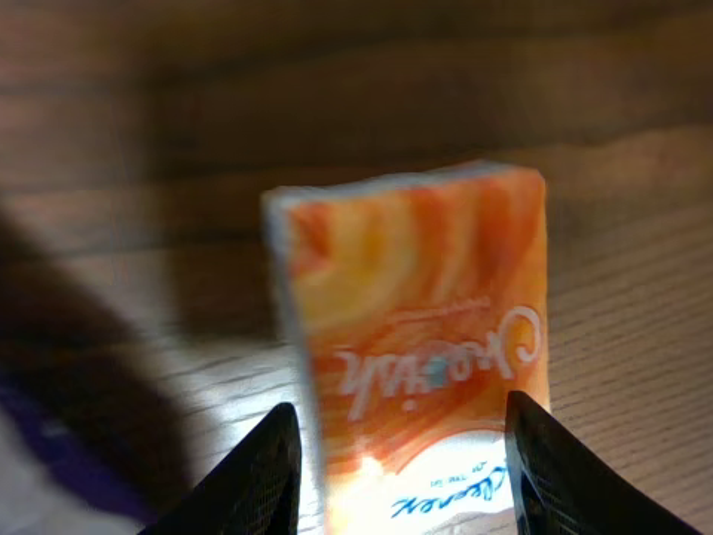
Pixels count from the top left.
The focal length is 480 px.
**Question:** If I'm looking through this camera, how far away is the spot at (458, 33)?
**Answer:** 10.3 centimeters

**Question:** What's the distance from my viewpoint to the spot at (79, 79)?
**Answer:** 9.6 centimeters

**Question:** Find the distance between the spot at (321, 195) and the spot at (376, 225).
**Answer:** 1.7 centimeters

